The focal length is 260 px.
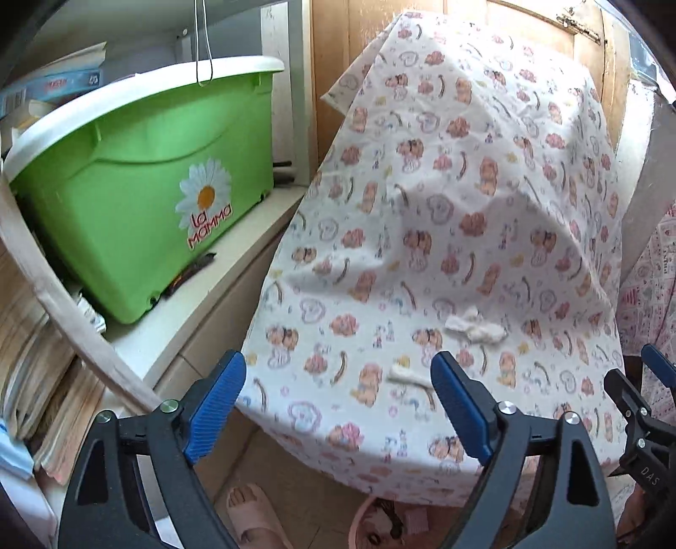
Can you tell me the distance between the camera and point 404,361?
10.37 inches

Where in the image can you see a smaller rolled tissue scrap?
[407,375]

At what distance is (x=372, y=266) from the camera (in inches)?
12.20

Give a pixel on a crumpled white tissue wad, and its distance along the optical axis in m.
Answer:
(475, 326), 0.276 m

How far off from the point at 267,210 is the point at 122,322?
0.313 metres

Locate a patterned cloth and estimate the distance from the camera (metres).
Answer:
(444,236), 0.284 metres

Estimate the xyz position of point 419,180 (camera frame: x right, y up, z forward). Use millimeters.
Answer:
(99, 120, 280)

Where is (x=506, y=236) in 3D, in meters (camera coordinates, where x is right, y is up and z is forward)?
(0.197, 0.052, 0.251)

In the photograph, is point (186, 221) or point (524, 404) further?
point (186, 221)

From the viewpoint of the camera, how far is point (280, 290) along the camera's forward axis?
1.044 ft

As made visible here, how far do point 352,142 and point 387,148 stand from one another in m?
0.058

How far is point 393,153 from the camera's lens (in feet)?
1.007

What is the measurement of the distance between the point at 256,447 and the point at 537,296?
66.7 cm

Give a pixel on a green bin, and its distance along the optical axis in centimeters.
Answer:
[140, 202], 21.4 centimeters

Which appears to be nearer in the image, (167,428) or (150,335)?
(167,428)

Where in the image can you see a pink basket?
(380, 524)

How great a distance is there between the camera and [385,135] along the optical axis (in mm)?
322

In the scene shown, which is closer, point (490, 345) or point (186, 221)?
point (490, 345)

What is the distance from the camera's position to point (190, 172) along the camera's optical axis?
26.8cm

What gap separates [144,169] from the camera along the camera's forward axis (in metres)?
0.201

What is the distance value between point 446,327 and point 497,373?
0.087m

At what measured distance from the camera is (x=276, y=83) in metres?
0.406
